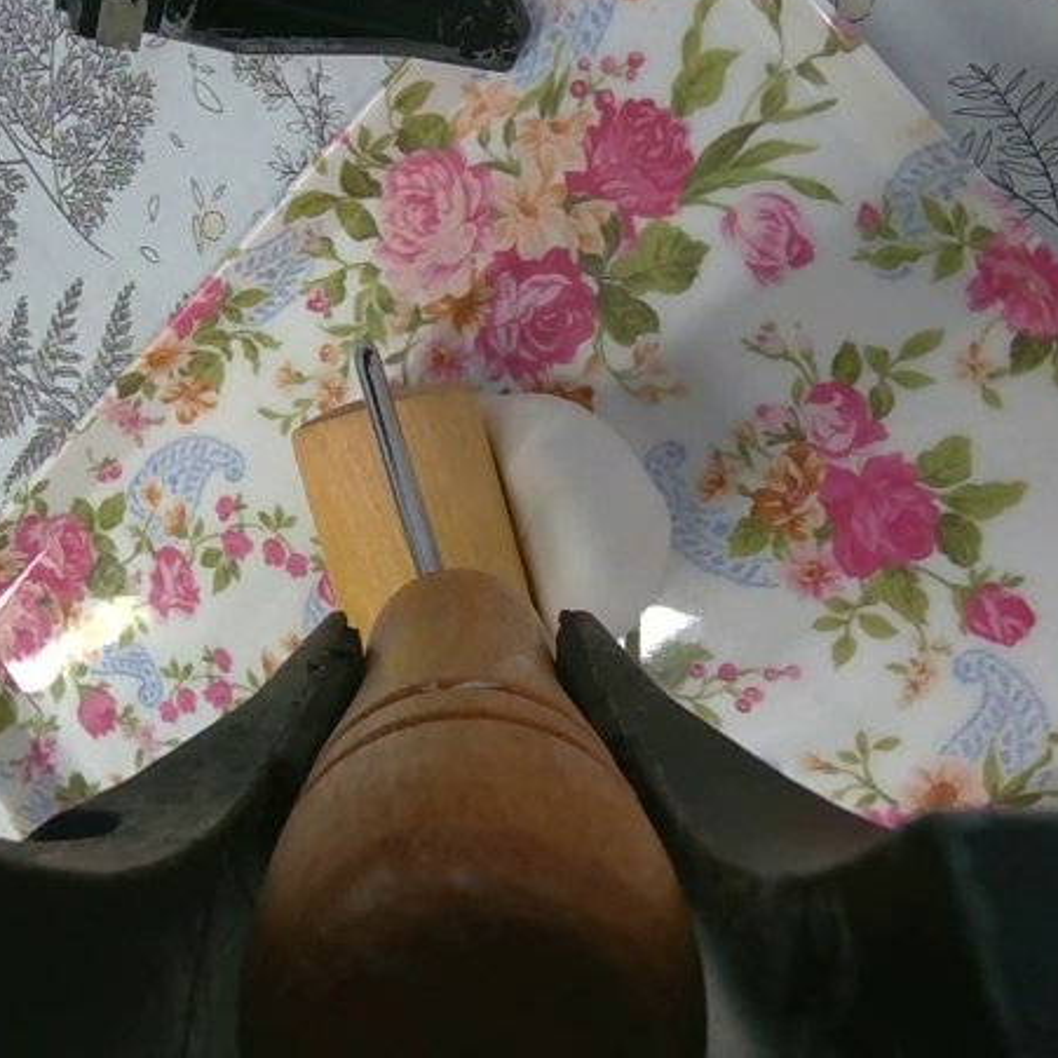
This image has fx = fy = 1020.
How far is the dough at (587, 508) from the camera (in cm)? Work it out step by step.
Physical size: about 5.4 cm
Edges: (557, 398), (623, 635)
Apparent size = sqrt((623 - 557)^2 + (635 - 398)^2) = 246 px
Distance = focal length * physical size / apparent size = 1020 * 5.4 / 246 = 22.4 cm
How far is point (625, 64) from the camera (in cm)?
21.9
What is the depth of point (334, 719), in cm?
10.5
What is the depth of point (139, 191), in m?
0.27
